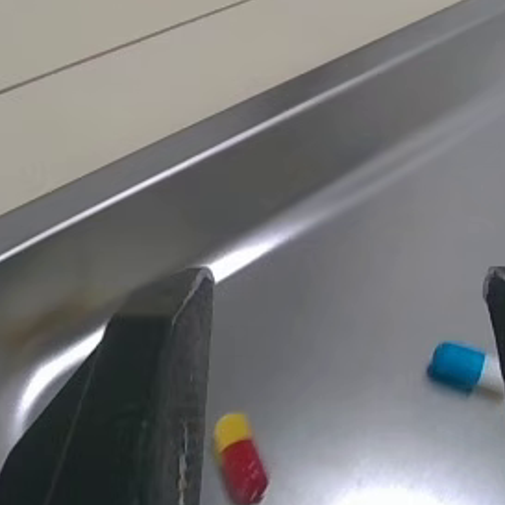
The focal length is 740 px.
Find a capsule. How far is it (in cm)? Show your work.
Position in the image: (241, 463)
Edges: (224, 417), (254, 504)
Apparent size = √((254 - 224)² + (504 - 417)²) = 92 px
True size ≈ 1.9 cm
Depth = focal length · true size / apparent size = 740 · 1.9 / 92 = 15.3 cm
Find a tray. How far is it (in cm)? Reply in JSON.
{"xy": [352, 198], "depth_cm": 20.5}
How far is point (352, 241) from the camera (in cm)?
19.5
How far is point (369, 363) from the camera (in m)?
0.17
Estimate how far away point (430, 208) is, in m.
0.21
